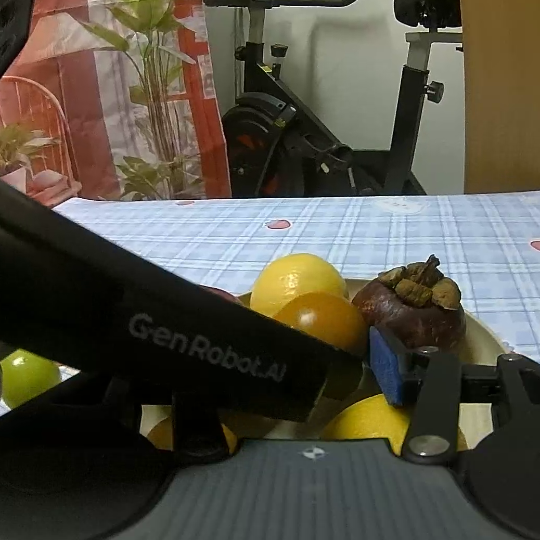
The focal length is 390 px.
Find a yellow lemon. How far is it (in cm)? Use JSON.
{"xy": [292, 276], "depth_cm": 20.4}
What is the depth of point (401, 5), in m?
0.70
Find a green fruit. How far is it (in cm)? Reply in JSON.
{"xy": [29, 375], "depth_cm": 16.6}
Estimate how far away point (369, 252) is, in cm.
33.4
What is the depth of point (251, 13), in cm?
108.1
